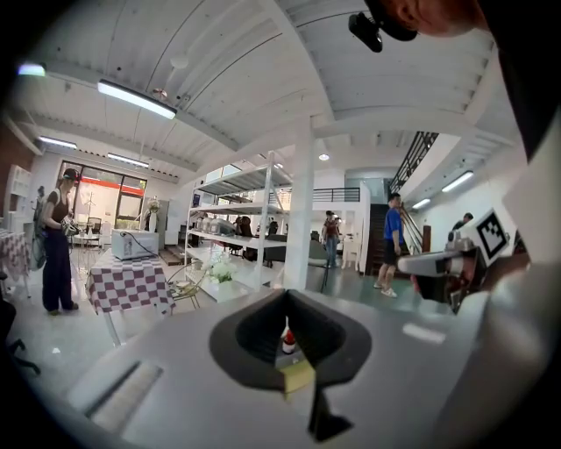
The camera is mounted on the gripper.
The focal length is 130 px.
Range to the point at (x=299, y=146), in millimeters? 1657 millimeters.
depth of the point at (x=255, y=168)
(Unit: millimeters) 1415 millimeters.
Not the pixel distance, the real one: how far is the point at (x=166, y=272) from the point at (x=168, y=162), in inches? 110.3 inches.
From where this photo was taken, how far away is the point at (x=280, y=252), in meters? 2.014 meters.
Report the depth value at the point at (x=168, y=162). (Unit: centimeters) 269.5 centimeters.
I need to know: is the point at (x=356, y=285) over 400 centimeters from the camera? Nope.
